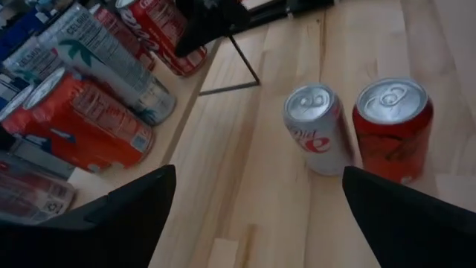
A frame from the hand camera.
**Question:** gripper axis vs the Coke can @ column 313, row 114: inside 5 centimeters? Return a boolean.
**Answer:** false

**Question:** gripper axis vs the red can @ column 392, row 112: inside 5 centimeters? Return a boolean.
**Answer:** false

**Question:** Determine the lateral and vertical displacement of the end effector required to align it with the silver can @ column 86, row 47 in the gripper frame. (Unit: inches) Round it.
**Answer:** Move the gripper 6 inches left and 2 inches up.

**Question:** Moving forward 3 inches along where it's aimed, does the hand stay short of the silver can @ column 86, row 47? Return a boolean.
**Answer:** true

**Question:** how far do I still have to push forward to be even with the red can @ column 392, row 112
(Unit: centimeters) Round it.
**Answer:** 11 centimeters ahead.

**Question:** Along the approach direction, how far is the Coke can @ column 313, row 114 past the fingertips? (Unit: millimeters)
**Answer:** Estimated 146 millimeters.

